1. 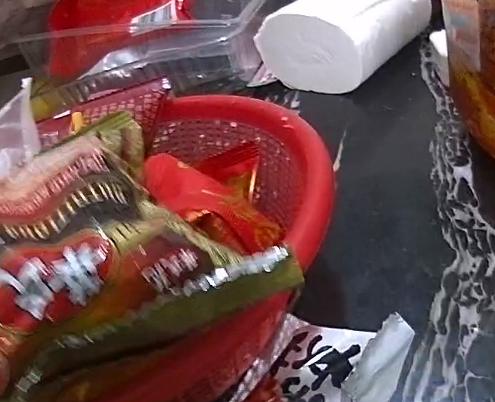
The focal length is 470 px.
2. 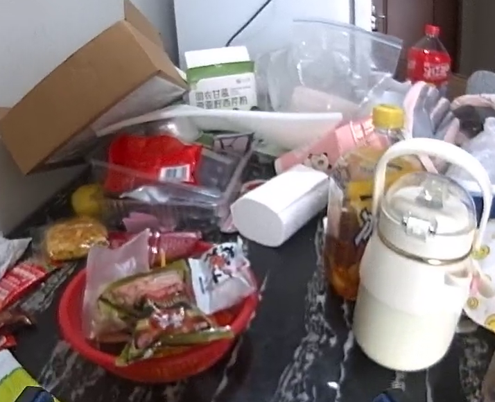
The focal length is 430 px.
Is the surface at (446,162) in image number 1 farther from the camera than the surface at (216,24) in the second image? No
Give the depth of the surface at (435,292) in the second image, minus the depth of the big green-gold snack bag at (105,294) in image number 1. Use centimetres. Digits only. 21.4
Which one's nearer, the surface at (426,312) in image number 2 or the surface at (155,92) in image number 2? surface at (426,312) in image number 2
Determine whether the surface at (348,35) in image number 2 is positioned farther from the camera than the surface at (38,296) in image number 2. Yes
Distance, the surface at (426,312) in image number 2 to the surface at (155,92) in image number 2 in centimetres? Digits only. 46.5
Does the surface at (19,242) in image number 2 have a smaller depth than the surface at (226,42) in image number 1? No
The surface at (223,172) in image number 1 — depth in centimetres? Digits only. 20.5
